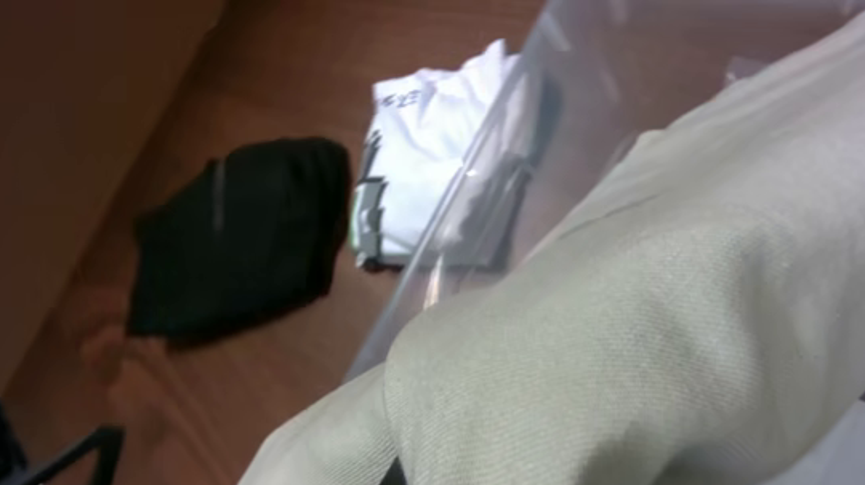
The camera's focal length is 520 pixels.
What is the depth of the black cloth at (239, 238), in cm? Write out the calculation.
Actual size ≈ 18.1 cm
Edge pixels: (231, 330), (249, 146)
Size in pixels = √((249 − 231)² + (330 − 146)²) = 185 px
Distance from the camera = focal length × actual size ÷ size in pixels = 520 × 18.1 ÷ 185 = 50.9 cm
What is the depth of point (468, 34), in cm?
48.2
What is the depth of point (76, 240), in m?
0.687
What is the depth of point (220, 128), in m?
0.627
